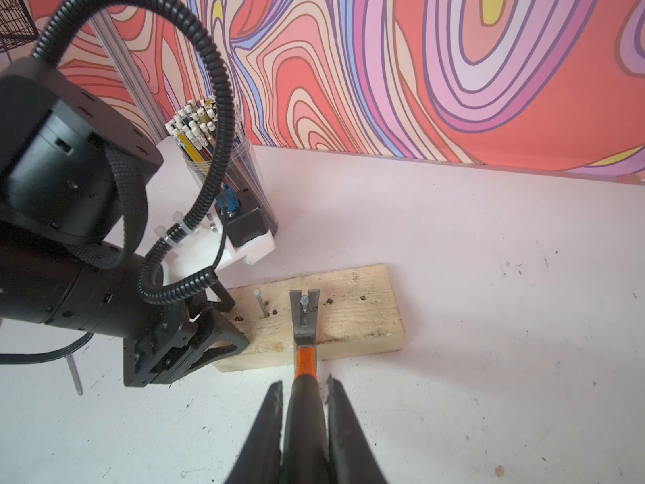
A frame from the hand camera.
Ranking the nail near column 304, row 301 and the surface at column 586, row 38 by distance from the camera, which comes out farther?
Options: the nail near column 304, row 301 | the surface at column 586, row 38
the surface at column 586, row 38
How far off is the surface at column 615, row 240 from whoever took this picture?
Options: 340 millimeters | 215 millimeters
340 millimeters
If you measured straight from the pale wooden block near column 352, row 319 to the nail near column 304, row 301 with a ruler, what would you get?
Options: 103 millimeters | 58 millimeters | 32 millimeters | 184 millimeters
58 millimeters
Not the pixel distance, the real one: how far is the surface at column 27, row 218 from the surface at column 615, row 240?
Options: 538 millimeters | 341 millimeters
538 millimeters
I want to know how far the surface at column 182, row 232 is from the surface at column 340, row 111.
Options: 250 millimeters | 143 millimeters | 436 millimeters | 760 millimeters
436 millimeters
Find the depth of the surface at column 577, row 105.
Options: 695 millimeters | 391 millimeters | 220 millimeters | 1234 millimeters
391 millimeters
